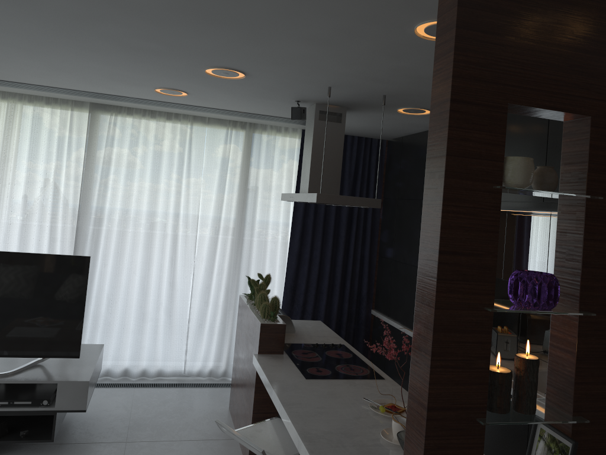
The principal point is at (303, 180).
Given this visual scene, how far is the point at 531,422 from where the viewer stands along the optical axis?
1.39m

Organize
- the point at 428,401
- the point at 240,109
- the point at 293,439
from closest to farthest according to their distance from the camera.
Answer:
the point at 428,401, the point at 293,439, the point at 240,109

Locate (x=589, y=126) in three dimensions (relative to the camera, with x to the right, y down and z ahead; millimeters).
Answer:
(822, -156, 1499)

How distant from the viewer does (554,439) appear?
1.50 metres

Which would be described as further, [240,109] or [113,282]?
[113,282]

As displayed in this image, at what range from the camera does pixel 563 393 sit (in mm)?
1495

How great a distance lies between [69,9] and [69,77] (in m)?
1.62

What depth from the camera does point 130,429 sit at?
3.89 m

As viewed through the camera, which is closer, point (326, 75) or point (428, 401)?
point (428, 401)

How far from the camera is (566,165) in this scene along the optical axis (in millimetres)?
1571

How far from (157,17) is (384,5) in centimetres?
103

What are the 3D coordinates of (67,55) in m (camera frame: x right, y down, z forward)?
(-1.43, -0.76, 3.18)

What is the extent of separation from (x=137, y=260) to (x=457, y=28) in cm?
430

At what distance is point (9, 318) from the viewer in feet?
11.5

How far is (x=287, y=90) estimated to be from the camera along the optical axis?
3614 mm

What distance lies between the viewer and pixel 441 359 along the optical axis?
1.36 metres

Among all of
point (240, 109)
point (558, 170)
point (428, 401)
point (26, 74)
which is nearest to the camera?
point (428, 401)

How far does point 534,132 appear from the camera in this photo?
3.33 m

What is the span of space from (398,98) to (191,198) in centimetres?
248

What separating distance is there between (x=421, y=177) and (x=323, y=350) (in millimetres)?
1857

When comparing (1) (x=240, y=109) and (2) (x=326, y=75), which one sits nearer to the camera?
(2) (x=326, y=75)

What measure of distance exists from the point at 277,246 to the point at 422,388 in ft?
13.2

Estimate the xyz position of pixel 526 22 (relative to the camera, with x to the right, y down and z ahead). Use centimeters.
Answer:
(62, -44, 145)
